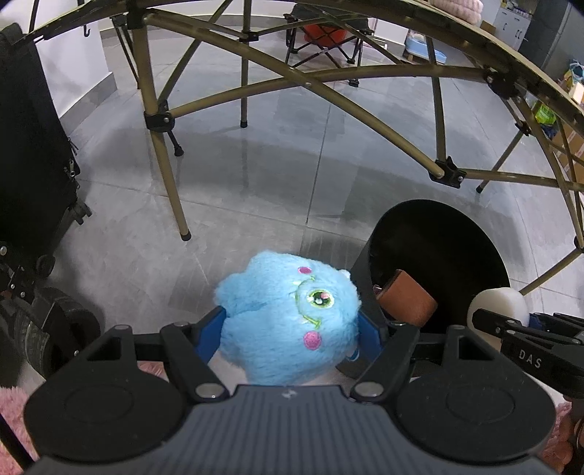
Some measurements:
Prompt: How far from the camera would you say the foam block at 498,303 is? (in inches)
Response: Roughly 7.0in.

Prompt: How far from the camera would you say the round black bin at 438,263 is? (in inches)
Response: Roughly 15.4in.

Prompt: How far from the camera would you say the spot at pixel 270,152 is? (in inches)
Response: Roughly 28.5in.

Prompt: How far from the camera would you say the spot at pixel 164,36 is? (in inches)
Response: Roughly 51.1in.

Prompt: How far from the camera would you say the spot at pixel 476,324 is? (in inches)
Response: Roughly 7.2in.

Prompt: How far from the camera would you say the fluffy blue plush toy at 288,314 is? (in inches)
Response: Roughly 4.8in.

